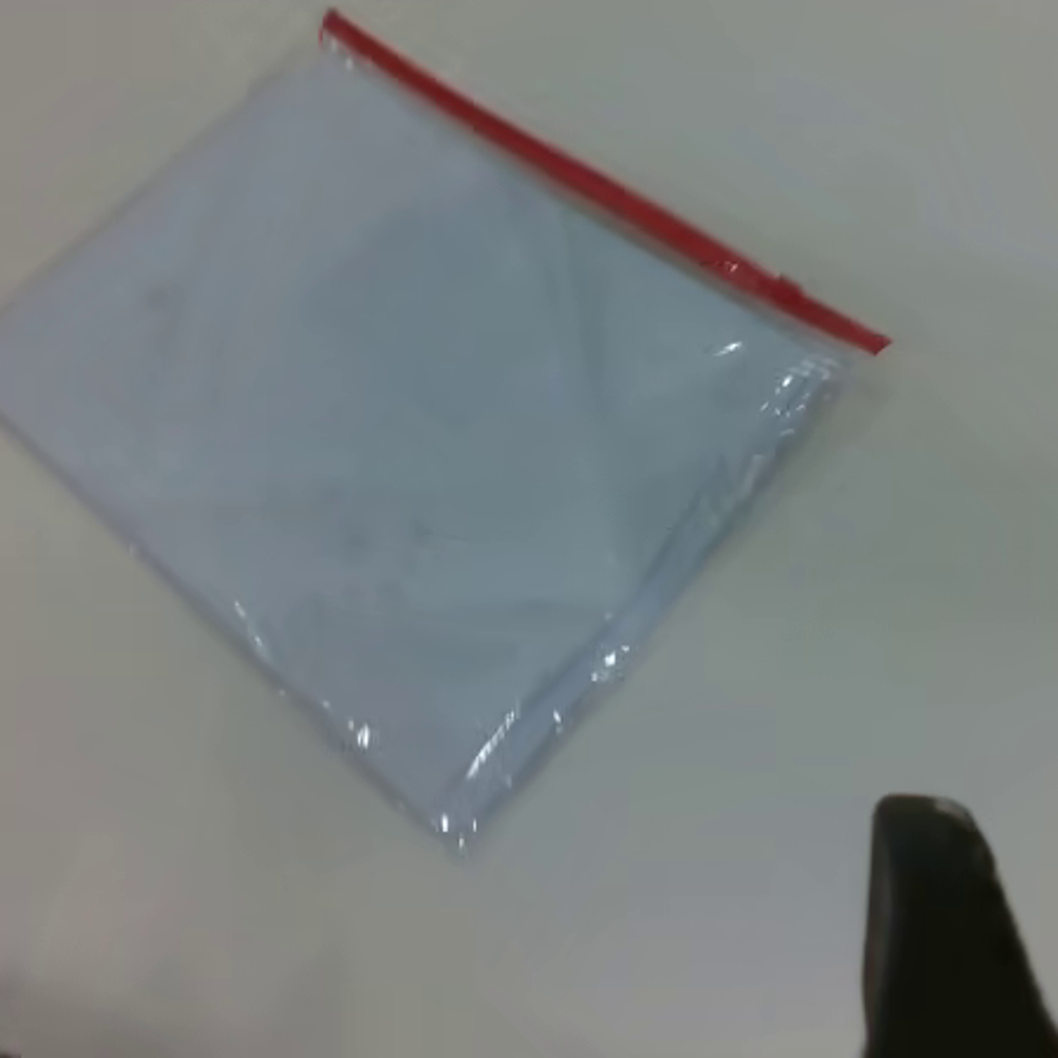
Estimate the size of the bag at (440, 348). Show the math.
Actual size ≈ 23.3 cm
Opposite edges: (201, 610), (600, 173)
Size in the image = √((600 - 201)² + (610 - 173)²) = 592 px
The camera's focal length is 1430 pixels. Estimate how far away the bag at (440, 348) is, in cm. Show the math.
Distance from the camera = focal length · actual size / size in the image = 1430 · 23.3 / 592 = 56.3 cm
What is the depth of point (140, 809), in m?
0.501
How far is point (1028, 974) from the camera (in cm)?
43.3
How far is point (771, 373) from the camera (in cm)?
53.2
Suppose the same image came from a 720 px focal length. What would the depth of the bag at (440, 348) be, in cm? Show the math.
Distance from the camera = focal length · actual size / size in the image = 720 · 23.3 / 592 = 28.3 cm
